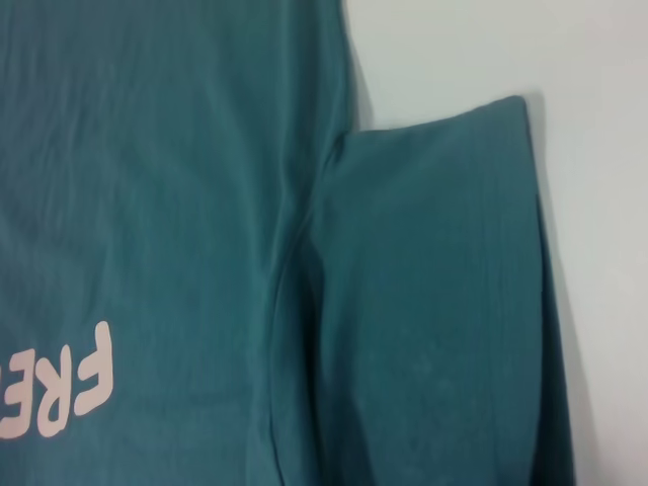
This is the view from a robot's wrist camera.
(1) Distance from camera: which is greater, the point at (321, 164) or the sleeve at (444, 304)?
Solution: The point at (321, 164).
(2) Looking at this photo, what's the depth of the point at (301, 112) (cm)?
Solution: 30.1 cm.
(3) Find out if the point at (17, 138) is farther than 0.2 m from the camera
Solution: Yes.
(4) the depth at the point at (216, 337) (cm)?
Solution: 29.3 cm.
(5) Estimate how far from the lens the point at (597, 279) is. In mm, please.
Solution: 203 mm.
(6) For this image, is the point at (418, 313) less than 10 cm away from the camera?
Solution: No.
